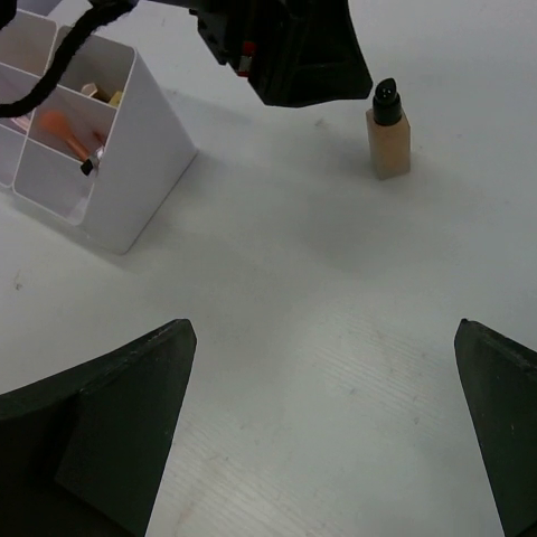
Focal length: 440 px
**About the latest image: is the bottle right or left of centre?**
right

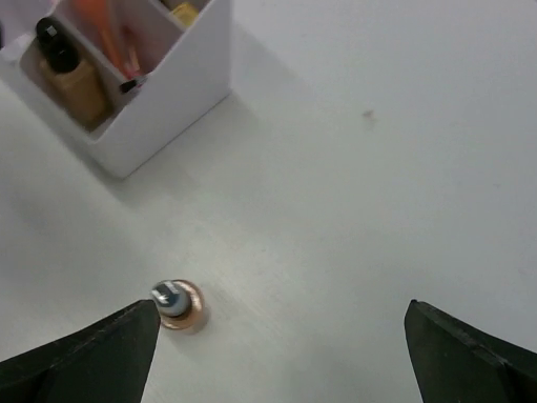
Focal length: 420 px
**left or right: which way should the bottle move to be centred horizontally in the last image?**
right

